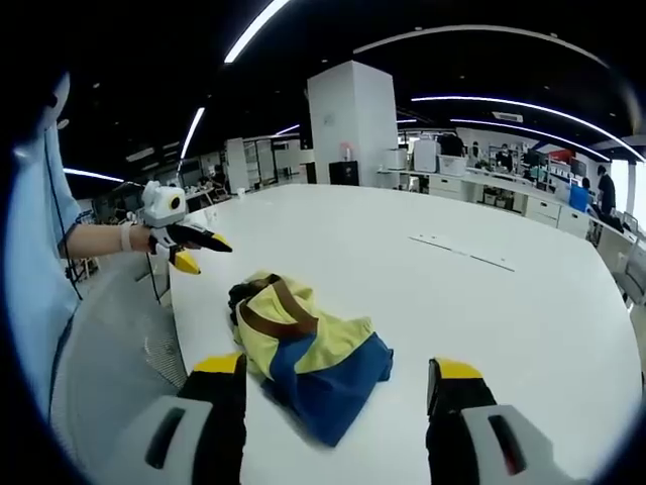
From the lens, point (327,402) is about 0.167 m away.
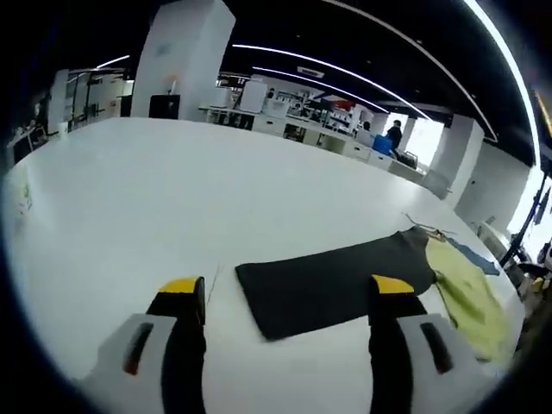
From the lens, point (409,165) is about 2.440 m away.
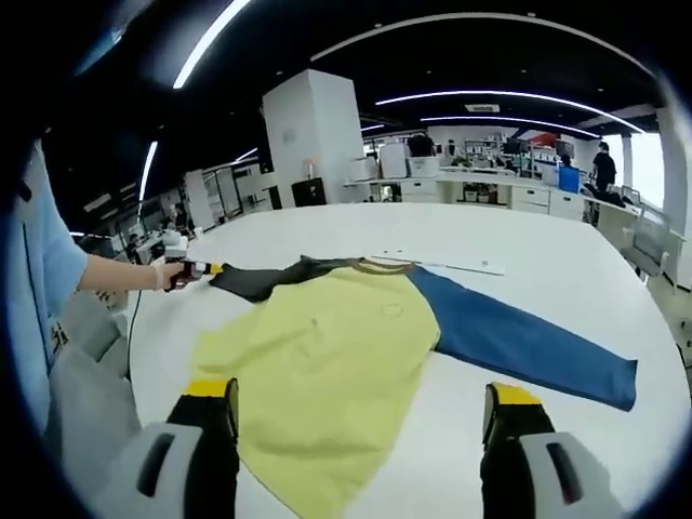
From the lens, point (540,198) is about 1.513 m away.
